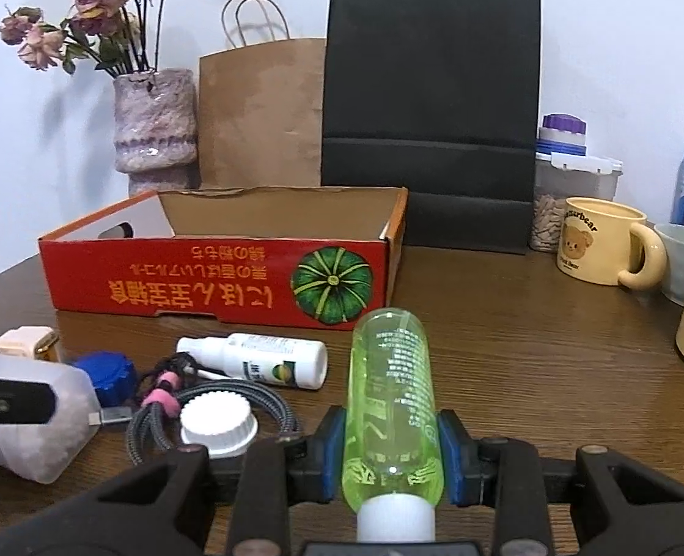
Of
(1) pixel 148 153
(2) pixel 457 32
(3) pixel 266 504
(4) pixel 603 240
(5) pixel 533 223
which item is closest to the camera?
(3) pixel 266 504

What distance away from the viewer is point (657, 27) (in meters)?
0.462

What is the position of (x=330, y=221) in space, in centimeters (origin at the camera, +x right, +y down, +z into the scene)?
(-1.4, -6.7, 54.3)

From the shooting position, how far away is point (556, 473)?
0.082 m

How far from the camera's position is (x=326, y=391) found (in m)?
0.267

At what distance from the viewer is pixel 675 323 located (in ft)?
1.090

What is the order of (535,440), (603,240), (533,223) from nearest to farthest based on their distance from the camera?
(535,440), (603,240), (533,223)

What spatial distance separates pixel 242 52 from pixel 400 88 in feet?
0.823

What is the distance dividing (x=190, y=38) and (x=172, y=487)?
753 millimetres

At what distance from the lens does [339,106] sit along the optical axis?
521mm

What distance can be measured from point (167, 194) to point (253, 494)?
561mm

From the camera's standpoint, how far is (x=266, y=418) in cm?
24.0

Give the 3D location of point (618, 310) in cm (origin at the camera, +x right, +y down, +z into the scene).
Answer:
(25.3, 2.7, 36.2)

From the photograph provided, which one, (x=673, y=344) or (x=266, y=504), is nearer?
(x=266, y=504)

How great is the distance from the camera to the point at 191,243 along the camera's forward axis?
1.083 feet

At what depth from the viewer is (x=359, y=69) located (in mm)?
502

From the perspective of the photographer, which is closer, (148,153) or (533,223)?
(533,223)

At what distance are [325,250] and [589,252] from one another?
285mm

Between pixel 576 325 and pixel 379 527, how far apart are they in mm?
309

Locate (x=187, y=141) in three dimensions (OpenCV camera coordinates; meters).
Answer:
(-0.233, -0.204, 0.634)

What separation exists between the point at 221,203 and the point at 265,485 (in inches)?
20.56

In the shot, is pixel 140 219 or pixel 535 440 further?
pixel 140 219

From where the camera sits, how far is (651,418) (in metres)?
0.219
